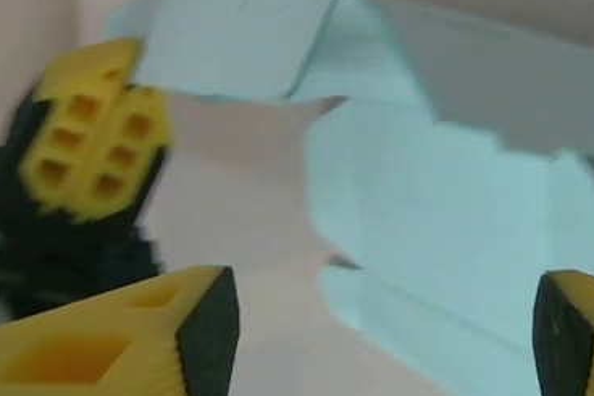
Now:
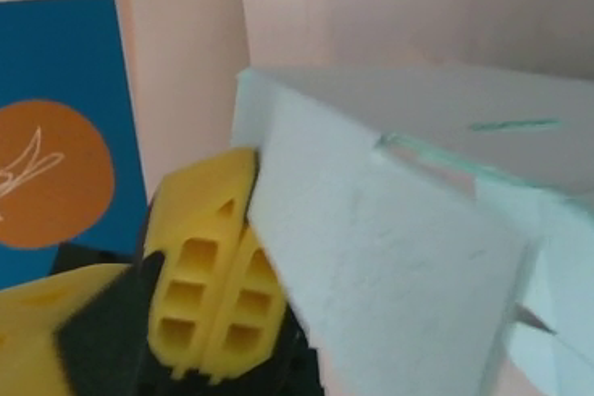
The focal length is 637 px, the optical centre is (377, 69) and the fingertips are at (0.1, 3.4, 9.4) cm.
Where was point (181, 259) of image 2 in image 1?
[67, 110]
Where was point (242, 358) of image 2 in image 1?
[105, 204]
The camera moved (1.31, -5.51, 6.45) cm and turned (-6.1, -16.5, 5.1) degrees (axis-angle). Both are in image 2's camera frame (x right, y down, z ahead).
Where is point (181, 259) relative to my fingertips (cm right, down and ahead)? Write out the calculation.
Same point in image 1: (67, 110)
Lens distortion: small
Corrected for the turn = (67, 110) rotated by (6.1, 16.5, -5.1) degrees = (273, 58)
Parallax in y = 58 - 259 = -201 px
Pixels from centre = 58 - 69 = -11 px
Depth = (focal length * move down - pixels from centre * move ahead) / parallax = (637 * (-5.51) - (-11) * 6.45) / (-201) = (-3509.87 - (-70.95)) / (-201) = -3438.92 / (-201) = 17.1 cm
Right of the camera = (x - centre x) * depth / focal length = (181 - 377) * 17.1 / 637 = -5.3 cm
Down from the camera = (y - centre y) * depth / focal length = (259 - 69) * 17.1 / 637 = 5.1 cm
From the fingertips = (right, down, depth) - fingertips = (-5.3, 5.1, 17.1) - (0.1, 3.4, 9.4) = (-5.4, 1.7, 7.7) cm
Between the fingers? no
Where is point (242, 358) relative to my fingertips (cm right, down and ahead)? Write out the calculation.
Same point in image 1: (105, 204)
Lens distortion: small
Corrected for the turn = (105, 204) rotated by (6.1, 16.5, -5.1) degrees = (314, 141)
Parallax in y = 141 - 358 = -217 px
Pixels from centre = 141 - 69 = 72 px
Depth = (focal length * move down - pixels from centre * move ahead) / parallax = (637 * (-5.51) - 72 * 6.45) / (-217) = (-3509.87 - 464.4) / (-217) = -3974.27 / (-217) = 18.3 cm
Right of the camera = (x - centre x) * depth / focal length = (242 - 377) * 18.3 / 637 = -3.9 cm
Down from the camera = (y - centre y) * depth / focal length = (358 - 69) * 18.3 / 637 = 8.3 cm
From the fingertips = (right, down, depth) - fingertips = (-3.9, 8.3, 18.3) - (0.1, 3.4, 9.4) = (-4.0, 4.9, 8.9) cm
Between the fingers? no
